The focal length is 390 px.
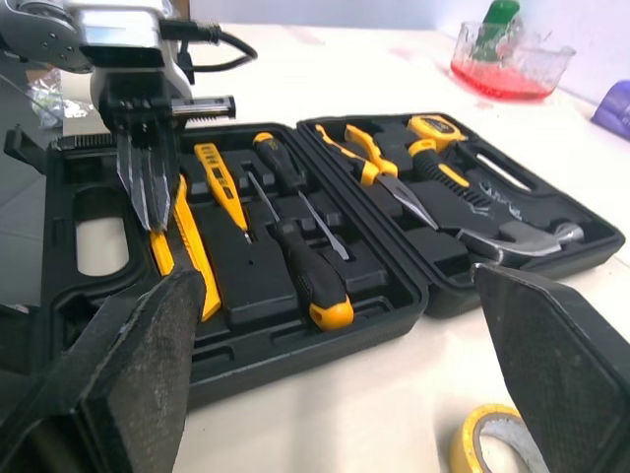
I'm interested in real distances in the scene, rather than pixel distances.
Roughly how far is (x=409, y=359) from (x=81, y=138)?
0.898ft

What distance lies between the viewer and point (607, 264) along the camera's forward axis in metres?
0.292

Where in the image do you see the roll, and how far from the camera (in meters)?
(502, 443), 0.178 meters

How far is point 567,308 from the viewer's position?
0.069 m

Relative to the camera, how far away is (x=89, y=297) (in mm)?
186

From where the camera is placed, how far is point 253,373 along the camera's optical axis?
0.174 m

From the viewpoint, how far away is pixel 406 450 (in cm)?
17.4

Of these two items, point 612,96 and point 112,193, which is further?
point 612,96

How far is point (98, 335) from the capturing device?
0.063 metres

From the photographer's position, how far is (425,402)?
0.193 metres

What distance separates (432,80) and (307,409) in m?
0.578

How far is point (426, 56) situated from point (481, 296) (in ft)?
2.436

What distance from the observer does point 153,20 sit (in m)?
0.212

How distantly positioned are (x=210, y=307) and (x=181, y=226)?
6.5 centimetres

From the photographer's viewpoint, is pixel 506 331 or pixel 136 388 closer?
pixel 136 388

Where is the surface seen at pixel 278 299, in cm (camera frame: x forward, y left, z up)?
(20.5, 1.9, -3.1)

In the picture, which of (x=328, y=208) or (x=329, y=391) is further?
(x=328, y=208)

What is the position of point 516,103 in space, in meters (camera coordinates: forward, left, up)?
(0.582, -0.310, 0.210)
